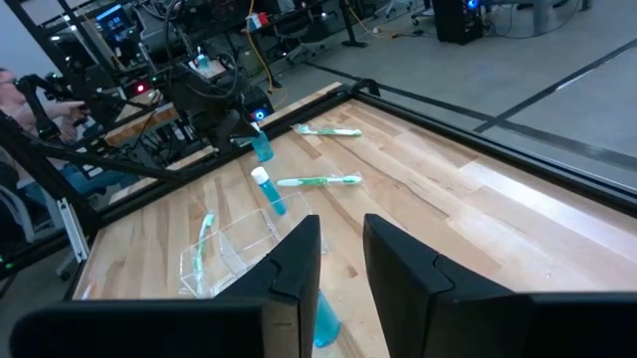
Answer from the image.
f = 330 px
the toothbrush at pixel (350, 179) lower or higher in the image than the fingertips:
higher
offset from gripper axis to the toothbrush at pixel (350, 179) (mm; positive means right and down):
[45, 143]
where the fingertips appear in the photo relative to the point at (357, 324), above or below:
above
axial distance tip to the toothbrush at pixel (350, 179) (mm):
418
